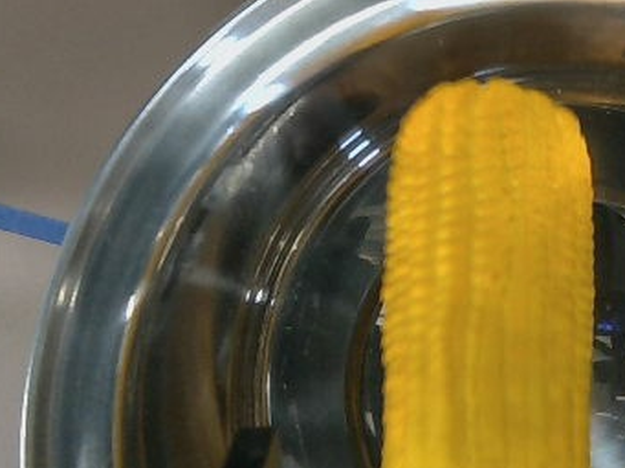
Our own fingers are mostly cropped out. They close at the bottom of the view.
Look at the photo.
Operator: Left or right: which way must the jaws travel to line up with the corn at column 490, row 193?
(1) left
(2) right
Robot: (2) right
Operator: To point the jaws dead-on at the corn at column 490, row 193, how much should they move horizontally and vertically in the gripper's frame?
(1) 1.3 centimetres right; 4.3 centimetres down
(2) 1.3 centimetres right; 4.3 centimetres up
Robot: (2) 1.3 centimetres right; 4.3 centimetres up
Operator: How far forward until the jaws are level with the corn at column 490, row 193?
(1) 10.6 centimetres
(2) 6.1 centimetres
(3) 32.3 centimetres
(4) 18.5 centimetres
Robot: (2) 6.1 centimetres
